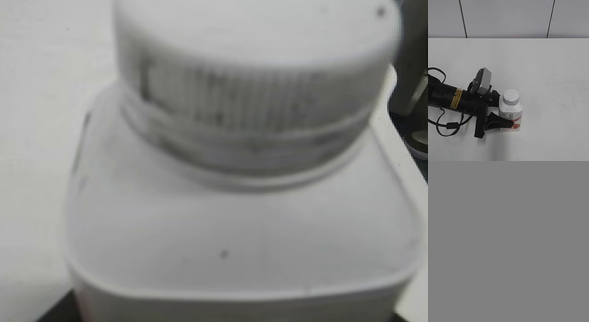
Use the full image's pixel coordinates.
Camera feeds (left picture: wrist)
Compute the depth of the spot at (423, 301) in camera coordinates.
21.7 cm
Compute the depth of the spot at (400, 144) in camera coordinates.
29.4 cm
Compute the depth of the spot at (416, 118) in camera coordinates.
158.4 cm
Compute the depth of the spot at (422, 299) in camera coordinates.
21.7 cm
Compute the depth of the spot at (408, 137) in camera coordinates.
154.0 cm
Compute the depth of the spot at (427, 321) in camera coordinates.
21.0 cm
